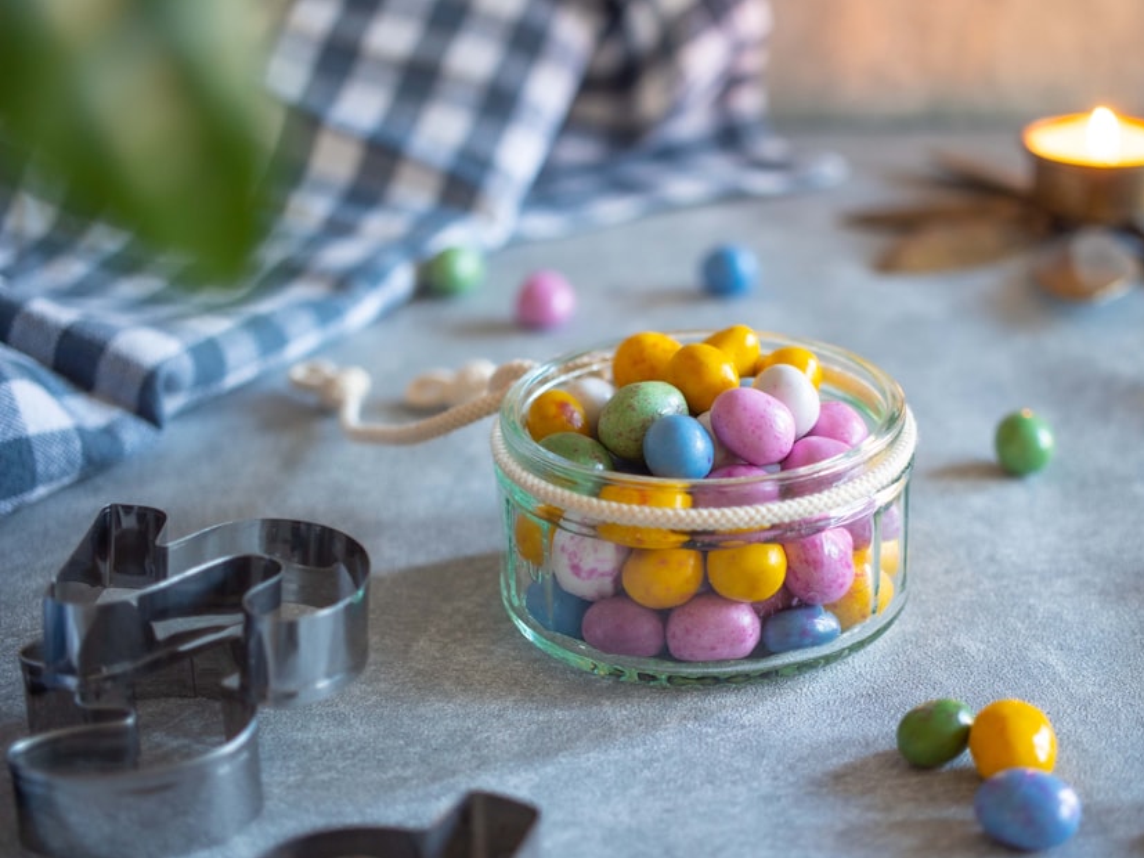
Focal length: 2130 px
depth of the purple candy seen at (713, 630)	16.7 inches
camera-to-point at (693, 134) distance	29.0 inches
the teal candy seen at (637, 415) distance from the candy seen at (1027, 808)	4.4 inches
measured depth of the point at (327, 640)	15.7 inches
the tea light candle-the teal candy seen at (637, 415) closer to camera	the teal candy
